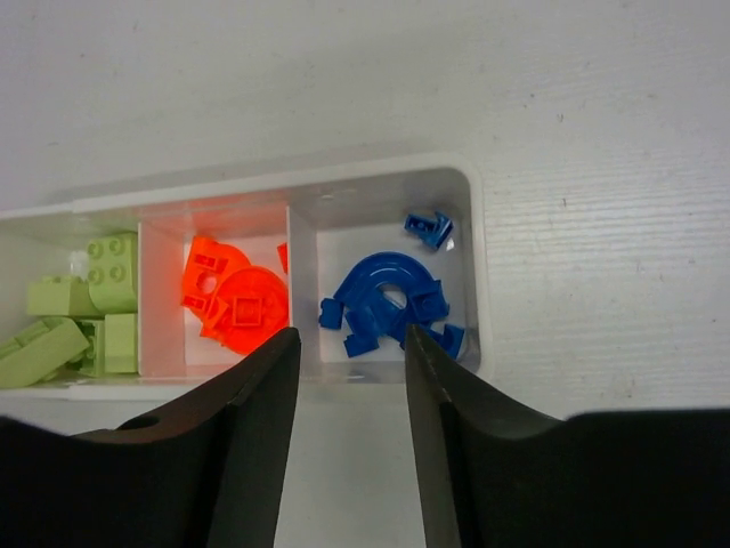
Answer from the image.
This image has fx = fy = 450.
Please tell me whether the spot at pixel (467, 235) or the spot at pixel (504, 39) is farther from the camera.
the spot at pixel (504, 39)
The spot at pixel (38, 260) vs the spot at pixel (603, 168), which is nearer the lens?
the spot at pixel (603, 168)
Distance of the spot at pixel (274, 21) from the lens?
27.8 centimeters
Work out how far the spot at pixel (79, 424) is from the camera's viewpoint.
28.9 centimeters
In this picture, how far from the camera is the spot at pixel (293, 443)?
25.3 centimeters
What's the spatial distance between the spot at pixel (293, 443) and the spot at pixel (603, 168)?
22.0 centimeters
Roughly how far is the spot at pixel (504, 39) from the spot at pixel (79, 424) in the actual scene?
34.7 centimeters
